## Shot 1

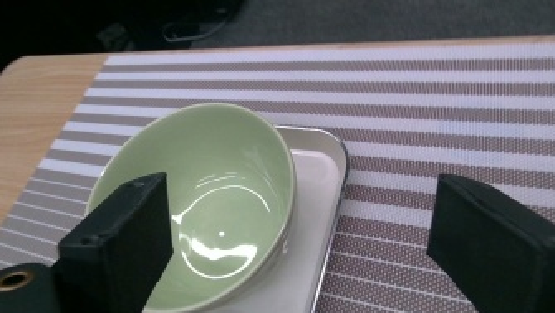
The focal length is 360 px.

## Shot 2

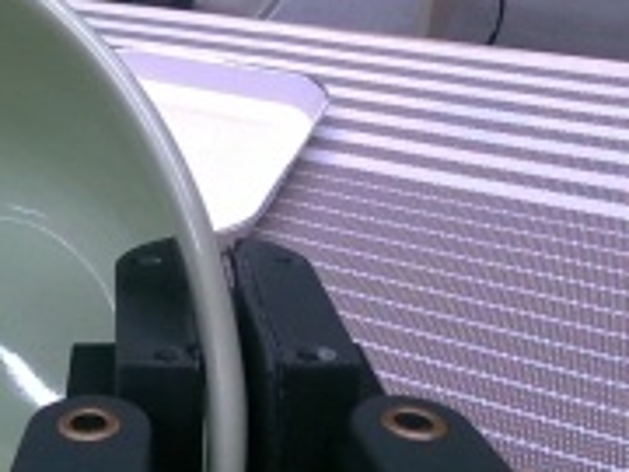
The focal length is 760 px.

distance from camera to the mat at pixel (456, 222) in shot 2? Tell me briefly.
14.5 inches.
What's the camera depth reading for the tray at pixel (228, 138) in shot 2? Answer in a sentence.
I'd say 16.1 inches.
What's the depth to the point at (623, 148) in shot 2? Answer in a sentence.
I'd say 16.6 inches.
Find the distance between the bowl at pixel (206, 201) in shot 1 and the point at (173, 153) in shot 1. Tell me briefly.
About 1.8 inches apart.
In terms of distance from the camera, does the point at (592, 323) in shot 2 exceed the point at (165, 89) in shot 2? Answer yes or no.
no
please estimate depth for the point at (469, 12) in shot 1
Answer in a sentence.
The point at (469, 12) in shot 1 sits about 47.1 inches away.
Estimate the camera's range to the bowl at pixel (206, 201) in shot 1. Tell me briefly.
Roughly 10.3 inches from the viewpoint.
